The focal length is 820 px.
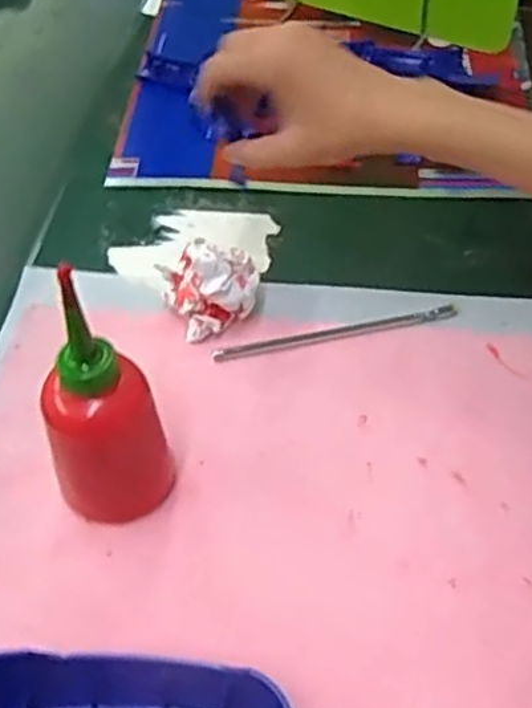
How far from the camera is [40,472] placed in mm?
507

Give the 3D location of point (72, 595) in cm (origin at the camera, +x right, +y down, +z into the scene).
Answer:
(-10.3, 13.0, 45.2)

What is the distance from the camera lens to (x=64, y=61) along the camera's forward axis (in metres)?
0.81

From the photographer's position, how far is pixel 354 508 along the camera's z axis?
0.49 m

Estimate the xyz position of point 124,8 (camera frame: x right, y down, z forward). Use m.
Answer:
(-0.157, -0.384, 0.907)

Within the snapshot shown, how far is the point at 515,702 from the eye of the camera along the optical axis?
0.42m

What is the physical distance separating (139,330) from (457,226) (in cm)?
26.7

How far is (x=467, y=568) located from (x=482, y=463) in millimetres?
73

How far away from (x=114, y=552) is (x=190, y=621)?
60mm

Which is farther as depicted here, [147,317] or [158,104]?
[158,104]

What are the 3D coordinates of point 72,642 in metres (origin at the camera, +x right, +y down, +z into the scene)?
(-0.100, 0.149, 0.437)

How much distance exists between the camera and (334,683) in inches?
16.84

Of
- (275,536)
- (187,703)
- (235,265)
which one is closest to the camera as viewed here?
(187,703)

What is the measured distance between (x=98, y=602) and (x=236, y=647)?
0.257 feet

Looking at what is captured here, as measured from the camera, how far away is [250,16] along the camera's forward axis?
872 millimetres

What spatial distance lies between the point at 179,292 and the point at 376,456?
173 millimetres

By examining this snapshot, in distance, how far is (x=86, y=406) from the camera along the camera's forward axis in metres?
0.43

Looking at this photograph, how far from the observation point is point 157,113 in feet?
2.45

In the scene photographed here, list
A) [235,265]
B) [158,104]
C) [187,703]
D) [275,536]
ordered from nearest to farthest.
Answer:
[187,703] → [275,536] → [235,265] → [158,104]

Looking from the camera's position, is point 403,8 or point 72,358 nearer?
point 72,358

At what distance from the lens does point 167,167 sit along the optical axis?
2.285 feet

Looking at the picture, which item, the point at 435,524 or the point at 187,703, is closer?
the point at 187,703

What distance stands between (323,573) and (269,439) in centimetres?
9.5
